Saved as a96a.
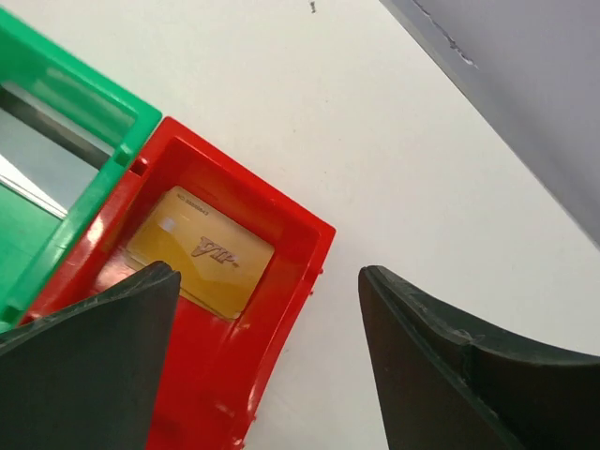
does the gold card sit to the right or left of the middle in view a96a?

left

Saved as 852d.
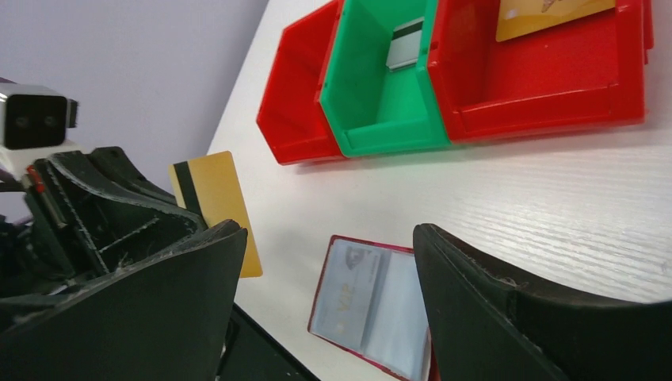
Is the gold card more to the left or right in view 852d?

right

